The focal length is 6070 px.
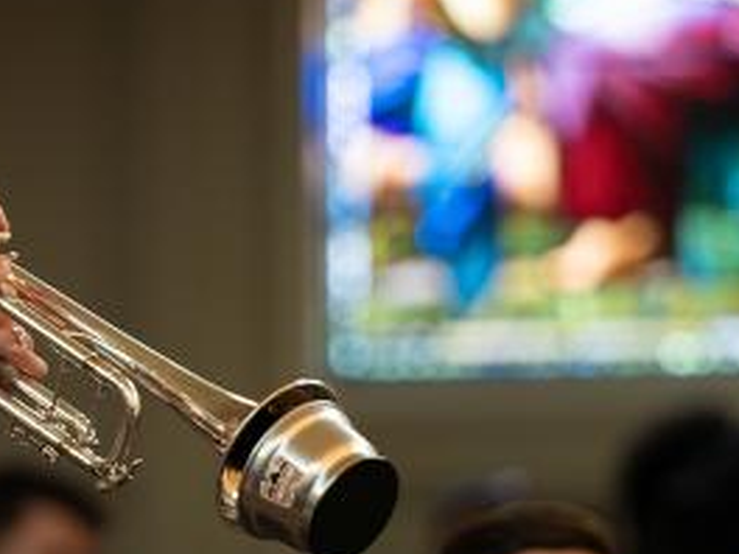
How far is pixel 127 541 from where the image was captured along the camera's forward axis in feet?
52.8

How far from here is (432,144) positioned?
16.3m

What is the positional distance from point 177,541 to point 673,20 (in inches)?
75.0

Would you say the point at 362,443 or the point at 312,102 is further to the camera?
the point at 312,102

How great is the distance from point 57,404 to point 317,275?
1085 cm

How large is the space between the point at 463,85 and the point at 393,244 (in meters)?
0.48

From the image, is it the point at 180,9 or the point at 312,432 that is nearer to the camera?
the point at 312,432

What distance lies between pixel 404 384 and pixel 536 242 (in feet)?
1.79

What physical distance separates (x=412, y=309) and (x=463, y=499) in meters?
1.57

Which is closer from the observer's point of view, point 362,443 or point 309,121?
point 362,443

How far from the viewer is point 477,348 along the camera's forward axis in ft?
52.7

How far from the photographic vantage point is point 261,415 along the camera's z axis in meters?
5.16

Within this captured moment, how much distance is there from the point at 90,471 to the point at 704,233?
10673 millimetres

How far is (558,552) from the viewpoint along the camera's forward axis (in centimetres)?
681

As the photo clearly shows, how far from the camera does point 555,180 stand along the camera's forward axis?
1624 cm

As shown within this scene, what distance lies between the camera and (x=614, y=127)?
1622cm

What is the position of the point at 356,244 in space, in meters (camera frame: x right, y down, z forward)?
(-0.03, -0.09, 16.21)

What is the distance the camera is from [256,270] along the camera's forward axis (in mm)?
16048

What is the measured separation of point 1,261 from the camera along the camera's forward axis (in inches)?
198

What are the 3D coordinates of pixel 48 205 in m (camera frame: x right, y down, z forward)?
(-0.86, -0.19, 16.26)

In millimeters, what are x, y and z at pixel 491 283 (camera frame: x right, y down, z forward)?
(323, 19, 16145)
